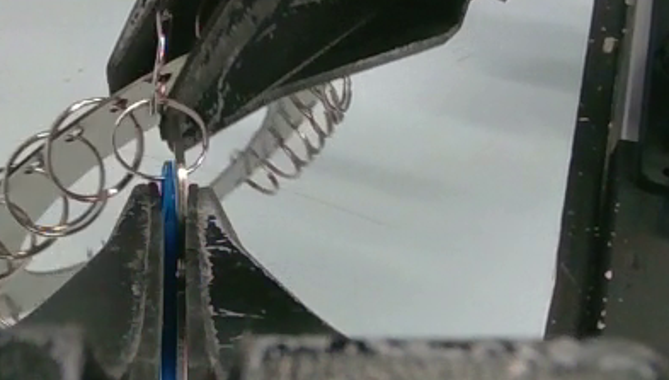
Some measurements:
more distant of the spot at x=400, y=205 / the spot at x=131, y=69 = The spot at x=400, y=205
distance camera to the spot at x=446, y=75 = 545 millimeters
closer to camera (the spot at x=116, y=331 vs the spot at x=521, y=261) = The spot at x=116, y=331
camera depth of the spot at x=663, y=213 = 494 millimeters
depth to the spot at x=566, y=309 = 470 millimeters
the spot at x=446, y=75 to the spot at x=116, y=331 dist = 488 millimeters
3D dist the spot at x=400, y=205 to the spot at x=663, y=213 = 154 millimeters
